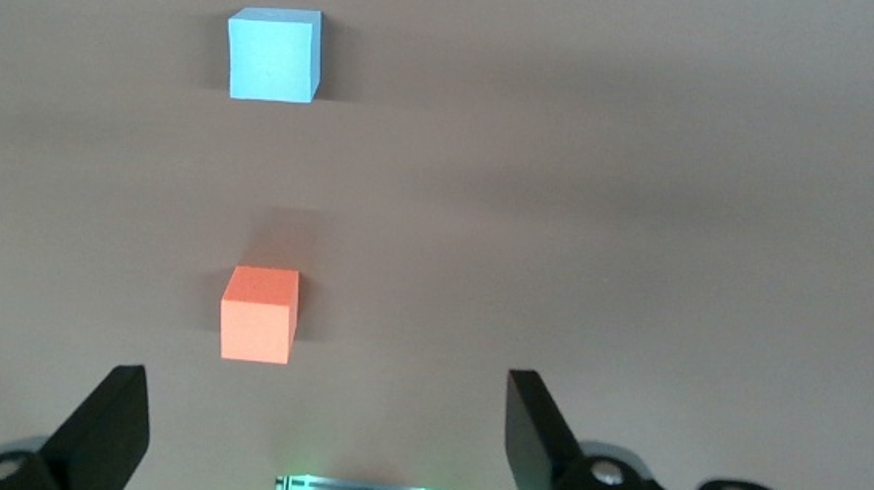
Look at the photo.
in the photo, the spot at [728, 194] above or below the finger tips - Above
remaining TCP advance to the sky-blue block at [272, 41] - 29 centimeters
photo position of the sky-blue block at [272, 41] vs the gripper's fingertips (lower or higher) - Higher
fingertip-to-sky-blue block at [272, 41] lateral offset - Left 6 centimeters
